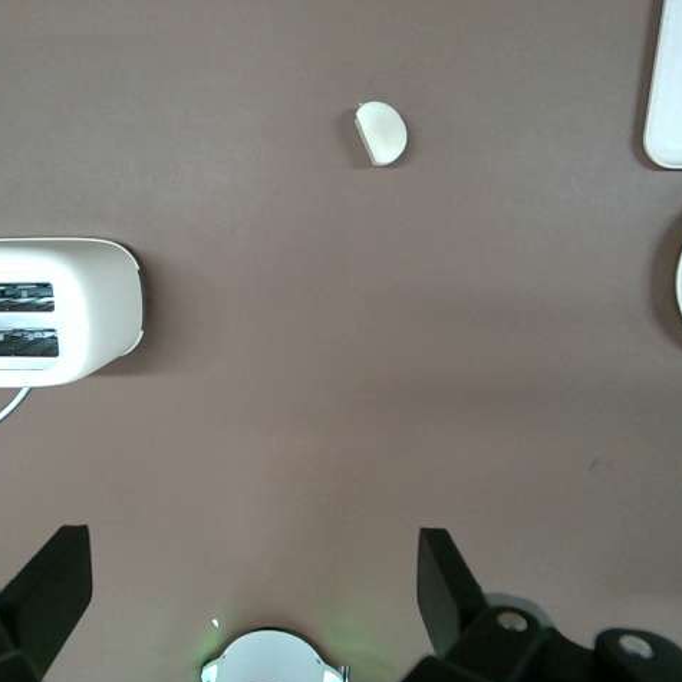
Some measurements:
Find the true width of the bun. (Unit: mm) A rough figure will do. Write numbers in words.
forty-six millimetres
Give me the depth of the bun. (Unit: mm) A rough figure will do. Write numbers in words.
five hundred seventy millimetres
